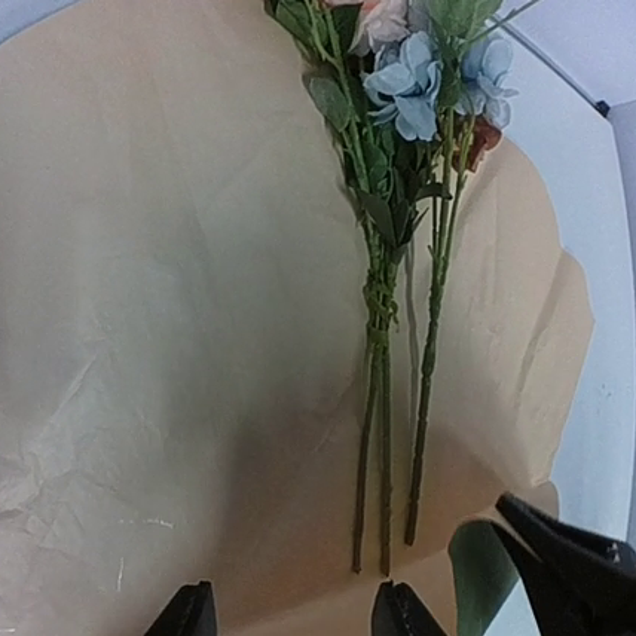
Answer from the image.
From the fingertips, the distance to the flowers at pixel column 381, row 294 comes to 236 mm.
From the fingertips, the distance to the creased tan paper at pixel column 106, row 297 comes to 170 mm.
